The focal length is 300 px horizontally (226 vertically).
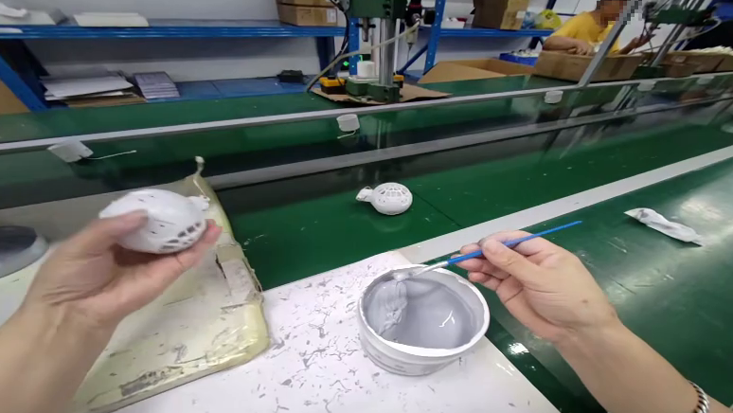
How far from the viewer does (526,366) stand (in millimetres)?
246

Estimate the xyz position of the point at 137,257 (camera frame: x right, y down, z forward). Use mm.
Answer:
(-177, 54, 235)

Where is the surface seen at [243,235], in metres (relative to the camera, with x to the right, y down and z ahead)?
(-0.174, 0.057, 0.431)

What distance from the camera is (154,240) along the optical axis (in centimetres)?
22.0

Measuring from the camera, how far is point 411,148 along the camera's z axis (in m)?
0.661

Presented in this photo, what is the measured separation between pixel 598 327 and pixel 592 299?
0.024 metres

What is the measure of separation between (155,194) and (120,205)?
0.90 inches

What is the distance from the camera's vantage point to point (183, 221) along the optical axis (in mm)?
230

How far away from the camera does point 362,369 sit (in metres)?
0.243

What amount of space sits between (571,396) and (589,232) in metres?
0.312

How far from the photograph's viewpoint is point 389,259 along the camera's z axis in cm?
36.7

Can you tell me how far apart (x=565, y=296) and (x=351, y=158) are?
20.02 inches

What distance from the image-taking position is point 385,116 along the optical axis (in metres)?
1.085

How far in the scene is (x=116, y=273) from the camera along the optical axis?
213 mm

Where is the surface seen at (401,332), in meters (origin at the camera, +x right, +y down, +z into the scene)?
(0.027, 0.128, 0.211)

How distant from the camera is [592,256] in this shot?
38.4 centimetres
